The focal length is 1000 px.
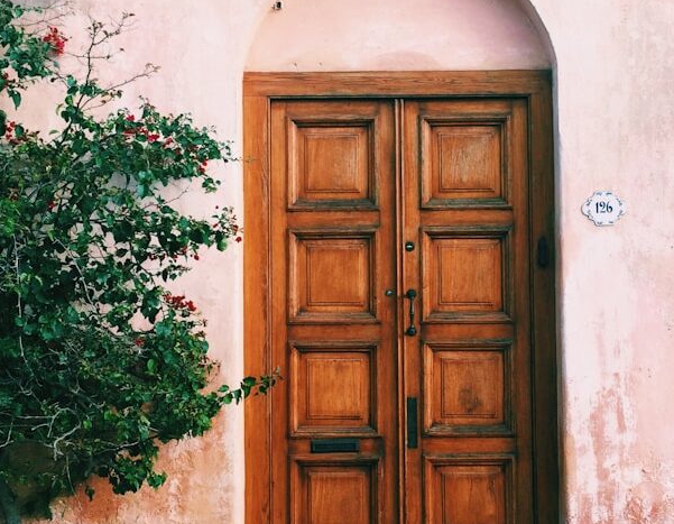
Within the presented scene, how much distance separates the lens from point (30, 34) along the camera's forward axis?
4.44 meters

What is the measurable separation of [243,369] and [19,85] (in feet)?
5.27

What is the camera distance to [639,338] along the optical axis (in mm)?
4498

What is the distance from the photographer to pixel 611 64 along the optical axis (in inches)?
178

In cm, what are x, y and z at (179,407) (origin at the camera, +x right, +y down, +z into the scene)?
(-64, 60, 416)

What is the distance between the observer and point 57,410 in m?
4.05

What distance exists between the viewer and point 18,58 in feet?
13.7

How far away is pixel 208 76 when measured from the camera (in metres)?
4.60

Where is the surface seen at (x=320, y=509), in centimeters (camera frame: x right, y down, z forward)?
(-8, 118, 479)

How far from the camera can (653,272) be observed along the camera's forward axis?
14.8 ft

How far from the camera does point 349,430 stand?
478 centimetres

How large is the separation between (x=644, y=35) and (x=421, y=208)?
1300mm

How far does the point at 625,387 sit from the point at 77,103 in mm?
2771

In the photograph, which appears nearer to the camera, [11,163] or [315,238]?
[11,163]

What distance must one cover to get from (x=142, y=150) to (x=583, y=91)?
6.52 ft

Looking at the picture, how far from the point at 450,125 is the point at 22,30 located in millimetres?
1960

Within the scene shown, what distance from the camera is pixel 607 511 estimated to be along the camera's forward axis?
4493mm

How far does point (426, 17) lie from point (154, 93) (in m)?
1.34

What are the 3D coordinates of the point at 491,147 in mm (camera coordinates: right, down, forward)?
(744, -550, 4773)
